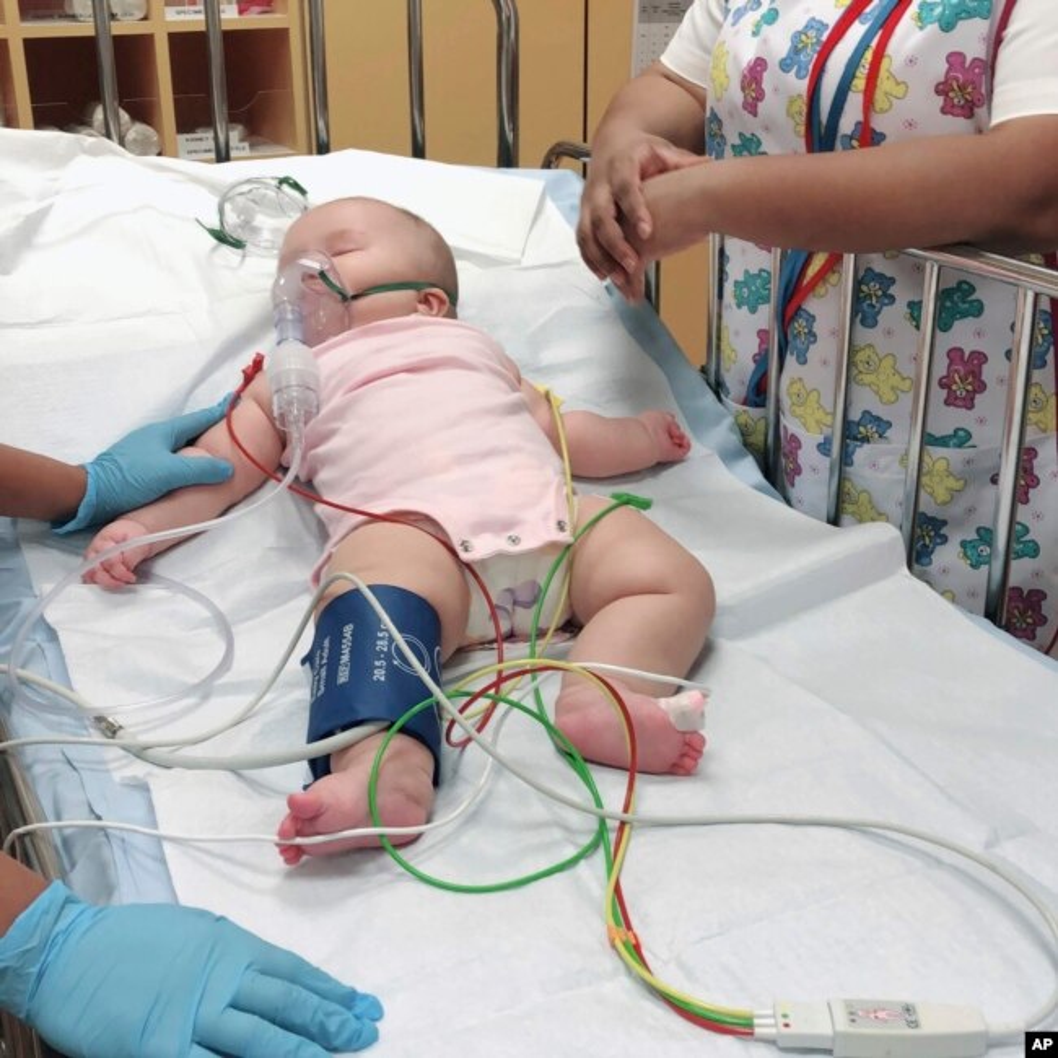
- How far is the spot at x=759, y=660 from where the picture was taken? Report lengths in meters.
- Approximately 1.259 m.
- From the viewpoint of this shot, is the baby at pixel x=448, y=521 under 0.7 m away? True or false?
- False
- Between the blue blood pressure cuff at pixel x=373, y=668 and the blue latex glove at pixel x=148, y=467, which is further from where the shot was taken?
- The blue latex glove, it's more distant.
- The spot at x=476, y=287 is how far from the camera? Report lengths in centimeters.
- Approximately 163.1 cm.
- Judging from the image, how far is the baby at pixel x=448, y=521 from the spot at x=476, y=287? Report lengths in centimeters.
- Approximately 40.7 cm.
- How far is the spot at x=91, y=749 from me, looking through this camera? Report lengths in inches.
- 46.4 in from the camera.
